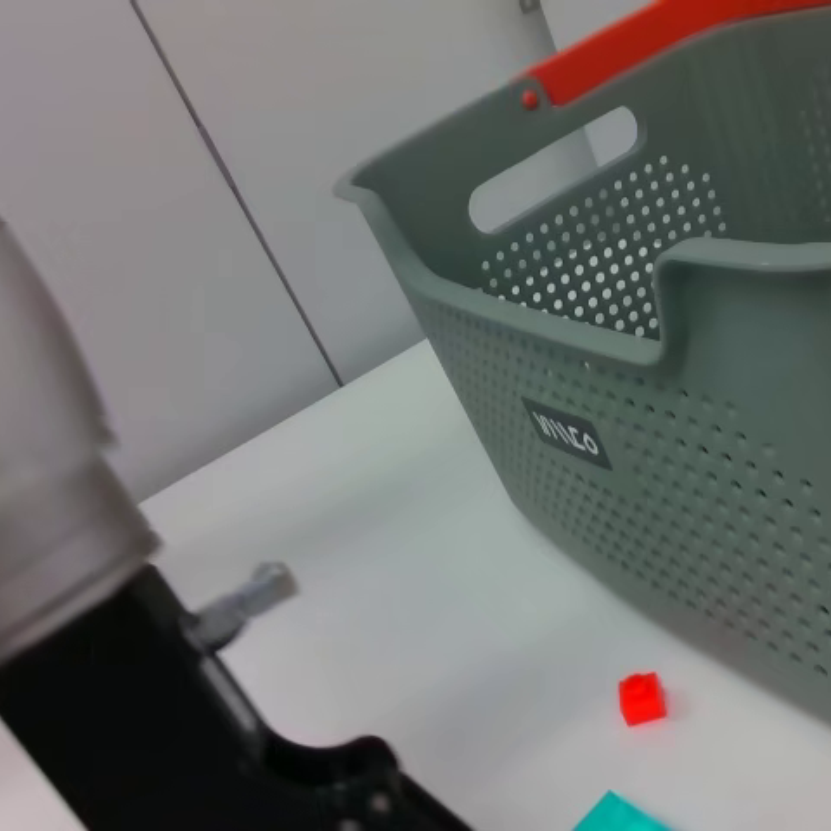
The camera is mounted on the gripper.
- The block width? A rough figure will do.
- 2 cm
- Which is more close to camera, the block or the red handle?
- The block
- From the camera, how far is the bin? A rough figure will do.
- 27 cm
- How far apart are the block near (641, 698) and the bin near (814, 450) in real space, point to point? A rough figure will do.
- 16 cm
